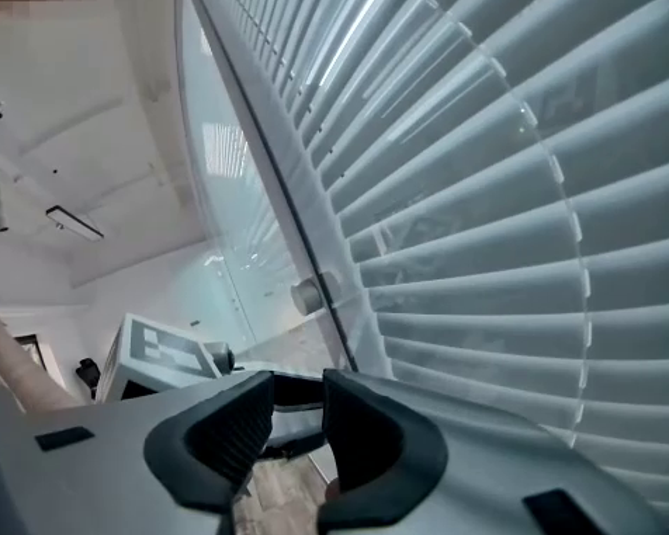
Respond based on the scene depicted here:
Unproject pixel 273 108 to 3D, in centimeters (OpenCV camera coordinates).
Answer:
(-5.4, -15.5, 17.1)

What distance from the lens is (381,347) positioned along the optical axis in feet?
0.578

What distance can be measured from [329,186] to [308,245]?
0.051m

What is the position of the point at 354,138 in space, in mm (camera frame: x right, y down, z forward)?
(15, -84, 127)

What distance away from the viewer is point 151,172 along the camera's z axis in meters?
2.140

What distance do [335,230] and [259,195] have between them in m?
0.230

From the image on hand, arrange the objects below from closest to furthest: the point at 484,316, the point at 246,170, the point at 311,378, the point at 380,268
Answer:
the point at 484,316
the point at 380,268
the point at 311,378
the point at 246,170

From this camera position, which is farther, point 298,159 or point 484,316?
point 298,159

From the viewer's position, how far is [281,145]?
17.2 centimetres

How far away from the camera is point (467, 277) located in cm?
10.2

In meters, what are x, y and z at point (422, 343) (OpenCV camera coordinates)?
(0.062, 0.052, 0.141)

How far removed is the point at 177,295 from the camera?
338.5cm

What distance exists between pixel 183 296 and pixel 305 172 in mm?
4397

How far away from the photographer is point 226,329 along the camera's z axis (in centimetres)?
371.6

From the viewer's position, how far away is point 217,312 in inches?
145.49

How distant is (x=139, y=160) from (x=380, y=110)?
10.930ft

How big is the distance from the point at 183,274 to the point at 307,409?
14.662ft

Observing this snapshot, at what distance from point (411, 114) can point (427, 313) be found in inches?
4.46

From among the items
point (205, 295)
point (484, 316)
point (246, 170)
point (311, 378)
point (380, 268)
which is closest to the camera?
point (484, 316)

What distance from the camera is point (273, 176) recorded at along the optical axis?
0.577 ft

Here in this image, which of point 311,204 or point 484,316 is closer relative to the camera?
point 484,316

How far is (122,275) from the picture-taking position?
288.8 centimetres

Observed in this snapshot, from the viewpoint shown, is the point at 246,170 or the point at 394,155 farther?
the point at 246,170
